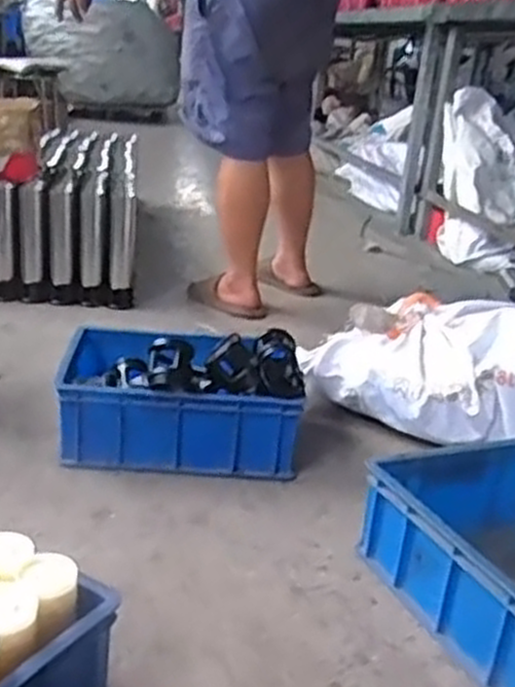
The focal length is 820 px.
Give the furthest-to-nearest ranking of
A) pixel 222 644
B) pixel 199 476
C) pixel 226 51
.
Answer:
pixel 226 51
pixel 199 476
pixel 222 644

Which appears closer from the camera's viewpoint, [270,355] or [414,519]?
[414,519]

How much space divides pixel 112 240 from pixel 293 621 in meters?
1.392

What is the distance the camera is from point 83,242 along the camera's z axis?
2154 mm

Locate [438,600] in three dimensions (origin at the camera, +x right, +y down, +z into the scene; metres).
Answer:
(0.225, 0.321, 1.030)

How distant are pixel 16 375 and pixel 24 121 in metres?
0.888

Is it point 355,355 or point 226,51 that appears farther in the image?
point 226,51

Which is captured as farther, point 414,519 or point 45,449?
point 45,449

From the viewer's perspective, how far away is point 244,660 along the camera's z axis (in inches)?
36.59

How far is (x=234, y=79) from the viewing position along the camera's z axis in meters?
1.996

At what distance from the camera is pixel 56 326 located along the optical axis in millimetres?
1937

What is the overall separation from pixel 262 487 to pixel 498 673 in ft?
1.647

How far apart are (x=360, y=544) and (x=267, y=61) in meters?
1.288

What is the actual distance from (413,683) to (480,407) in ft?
1.965

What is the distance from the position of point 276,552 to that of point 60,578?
422 millimetres

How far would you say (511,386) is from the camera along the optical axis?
55.16 inches

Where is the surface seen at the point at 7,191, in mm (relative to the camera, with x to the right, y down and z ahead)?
(-639, -387, 2078)

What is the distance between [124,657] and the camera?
2.983 feet

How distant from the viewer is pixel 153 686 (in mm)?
872

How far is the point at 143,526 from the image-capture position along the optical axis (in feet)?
3.806

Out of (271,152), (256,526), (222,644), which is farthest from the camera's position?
(271,152)

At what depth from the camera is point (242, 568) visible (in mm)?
1091

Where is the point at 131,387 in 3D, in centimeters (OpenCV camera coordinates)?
(-20.8, 7.2, 133.2)
